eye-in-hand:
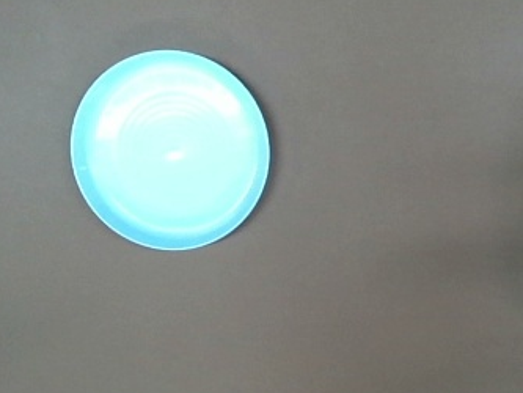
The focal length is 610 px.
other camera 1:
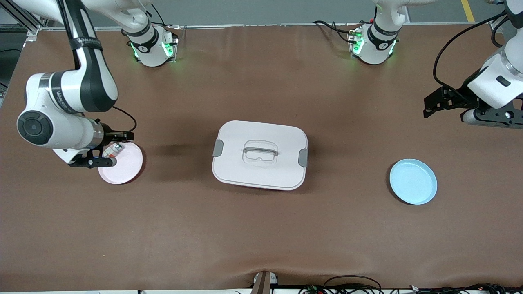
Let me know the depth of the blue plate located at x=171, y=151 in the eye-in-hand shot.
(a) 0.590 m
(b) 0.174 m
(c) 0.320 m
a
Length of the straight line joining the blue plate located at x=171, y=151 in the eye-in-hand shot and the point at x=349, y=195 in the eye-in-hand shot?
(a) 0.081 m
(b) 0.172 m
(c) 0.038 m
b
